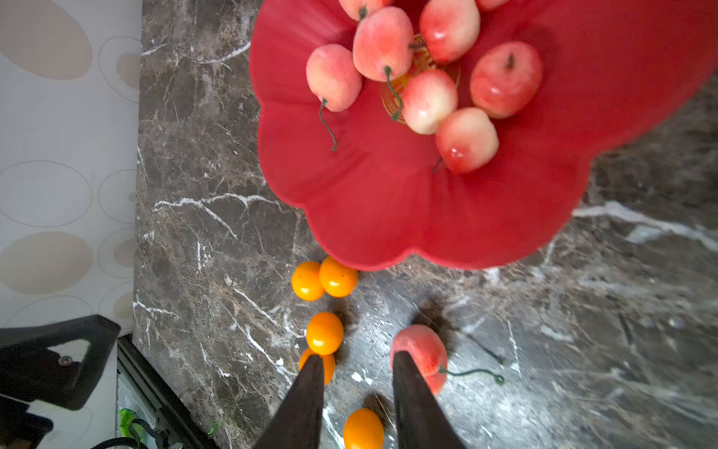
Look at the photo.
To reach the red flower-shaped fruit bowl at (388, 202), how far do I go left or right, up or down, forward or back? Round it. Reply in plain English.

2 cm to the right, 2 cm up and 11 cm forward.

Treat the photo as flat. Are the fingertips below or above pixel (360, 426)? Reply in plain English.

The fingertips appear above pixel (360, 426) in the photo.

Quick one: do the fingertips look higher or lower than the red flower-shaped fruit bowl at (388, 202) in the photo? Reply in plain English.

In the photo, the fingertips appear lower than the red flower-shaped fruit bowl at (388, 202).

